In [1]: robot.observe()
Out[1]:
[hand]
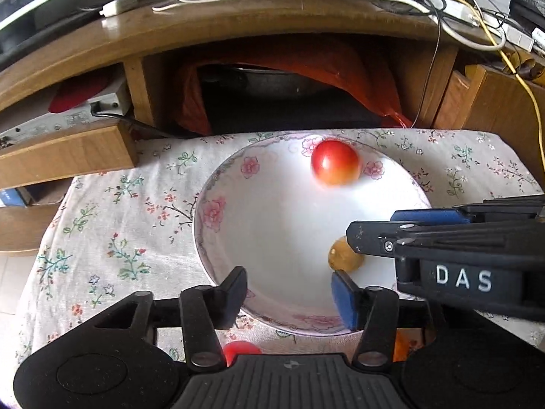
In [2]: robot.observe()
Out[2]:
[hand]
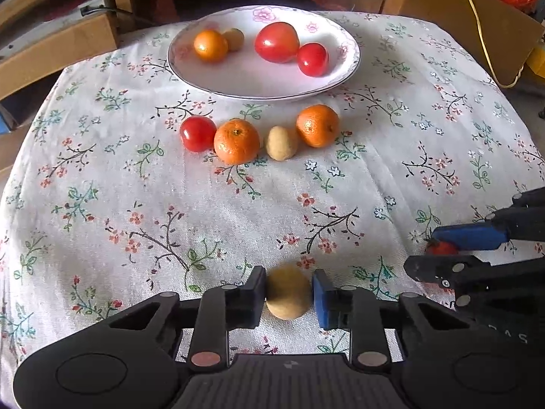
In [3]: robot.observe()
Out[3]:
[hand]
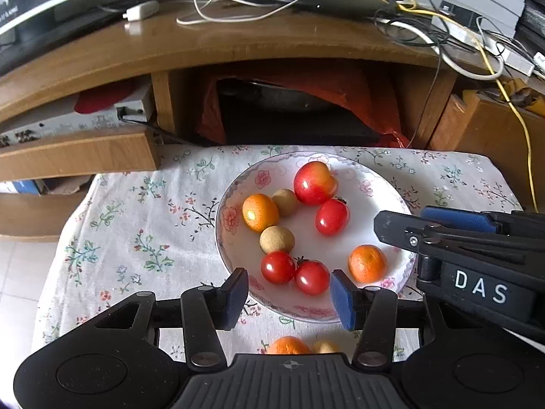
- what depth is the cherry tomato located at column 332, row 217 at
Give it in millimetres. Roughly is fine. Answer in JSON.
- {"value_mm": 255}
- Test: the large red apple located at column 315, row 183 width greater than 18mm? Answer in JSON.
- {"value": true}
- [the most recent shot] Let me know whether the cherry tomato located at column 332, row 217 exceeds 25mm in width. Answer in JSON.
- {"value": true}
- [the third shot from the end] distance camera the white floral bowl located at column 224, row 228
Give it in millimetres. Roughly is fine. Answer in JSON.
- {"value_mm": 210}
